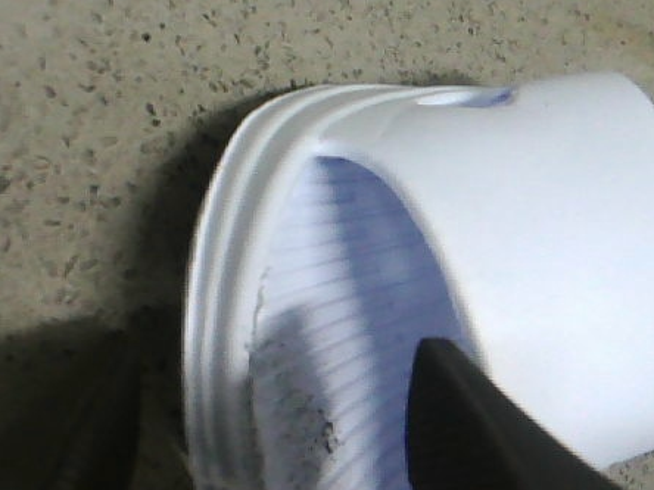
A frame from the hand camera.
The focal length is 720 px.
What is the depth value of the point at (296, 106)? A rough figure will do. Tell me briefly. -> About 0.15 m.
In this picture, how far from the camera is the point at (651, 443)? A rough figure will do. Tell me briefly. -> 0.16 m.
How far are the point at (162, 214) and the point at (296, 106) from each other? A rough figure will do. Tell me briefly. -> My estimate is 0.03 m.
How far away from the viewer does the point at (435, 287) sit? A rough figure will do. Tell me briefly. -> That's 0.14 m.
In terms of distance from the camera, by what margin does the point at (497, 119) exceed the point at (52, 227)? A rough figure will do. Tell me briefly. -> Looks like 0.03 m.
What distance separates the point at (162, 214) from the camera? A rough figure will do. Tell me briefly. -> Close to 0.14 m.
In this image, is the point at (152, 247) over 0.076 m away from the camera? -> Yes
